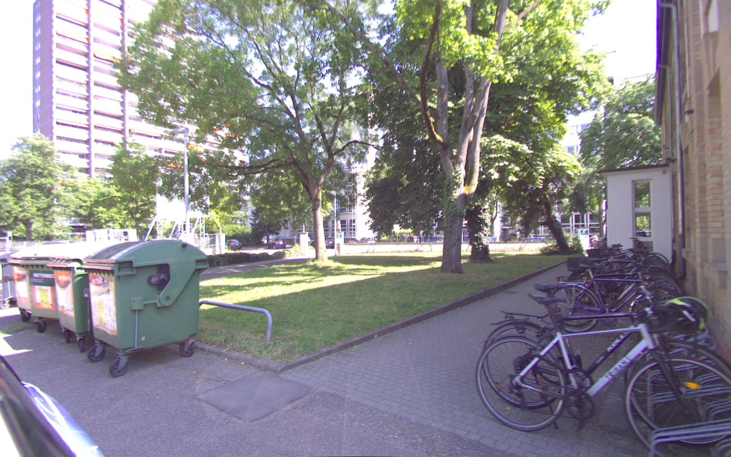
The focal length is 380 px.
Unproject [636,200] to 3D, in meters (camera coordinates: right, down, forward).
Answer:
(10.55, -1.00, 14.52)

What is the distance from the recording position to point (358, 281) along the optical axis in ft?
35.6

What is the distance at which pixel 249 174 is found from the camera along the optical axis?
17.9 m

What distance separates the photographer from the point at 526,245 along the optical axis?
28.3 m

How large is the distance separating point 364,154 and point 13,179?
132 ft

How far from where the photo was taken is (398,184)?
778 inches

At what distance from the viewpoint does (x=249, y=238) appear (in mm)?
59608

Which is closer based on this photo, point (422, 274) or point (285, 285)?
point (285, 285)

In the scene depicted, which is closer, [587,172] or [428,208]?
[428,208]

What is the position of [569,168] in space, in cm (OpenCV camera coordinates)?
(1126, -303, 2039)

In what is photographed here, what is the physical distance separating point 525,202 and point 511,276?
13.2 meters

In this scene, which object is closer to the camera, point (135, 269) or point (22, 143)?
point (135, 269)

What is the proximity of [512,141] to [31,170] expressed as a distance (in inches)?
1950

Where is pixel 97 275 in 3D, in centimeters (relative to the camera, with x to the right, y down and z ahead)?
(-303, 54, 438)

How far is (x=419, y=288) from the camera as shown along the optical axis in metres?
9.07

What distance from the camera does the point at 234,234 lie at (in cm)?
6163

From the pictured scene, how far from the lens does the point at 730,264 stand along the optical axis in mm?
4478

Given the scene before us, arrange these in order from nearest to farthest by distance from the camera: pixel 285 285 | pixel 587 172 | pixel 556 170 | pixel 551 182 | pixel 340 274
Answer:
pixel 285 285, pixel 340 274, pixel 556 170, pixel 587 172, pixel 551 182

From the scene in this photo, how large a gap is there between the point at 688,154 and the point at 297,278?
11.1m

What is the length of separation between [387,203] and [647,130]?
20.9 meters

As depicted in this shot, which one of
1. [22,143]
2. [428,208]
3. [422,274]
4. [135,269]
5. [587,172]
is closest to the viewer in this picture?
[135,269]

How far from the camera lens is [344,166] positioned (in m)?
23.8

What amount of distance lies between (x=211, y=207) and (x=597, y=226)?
51635 mm
